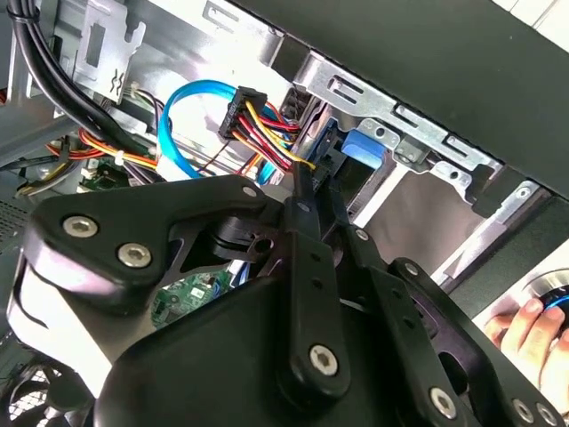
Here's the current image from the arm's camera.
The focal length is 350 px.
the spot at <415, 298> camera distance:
109 millimetres.
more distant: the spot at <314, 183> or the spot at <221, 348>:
The spot at <314, 183>.
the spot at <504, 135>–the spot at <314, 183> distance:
71 millimetres.
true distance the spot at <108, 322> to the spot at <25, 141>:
206 millimetres.
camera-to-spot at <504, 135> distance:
117 millimetres.
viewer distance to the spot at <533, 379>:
343 millimetres.
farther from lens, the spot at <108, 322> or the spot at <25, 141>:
The spot at <25, 141>.
